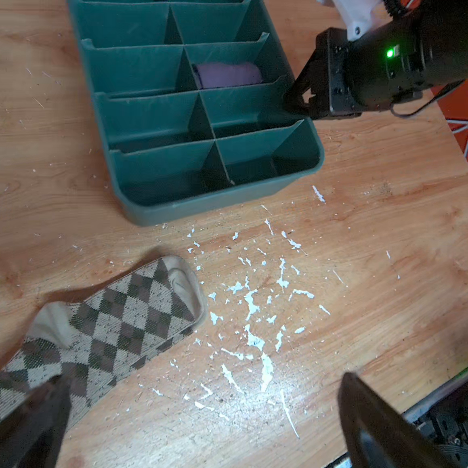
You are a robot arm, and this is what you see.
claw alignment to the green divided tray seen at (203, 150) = 8 millimetres to the right, then 28 millimetres up.
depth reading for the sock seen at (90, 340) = 270 millimetres.
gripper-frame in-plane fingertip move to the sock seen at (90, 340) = 106 millimetres to the left, then 122 millimetres down.
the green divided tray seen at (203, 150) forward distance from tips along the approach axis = 256 millimetres.
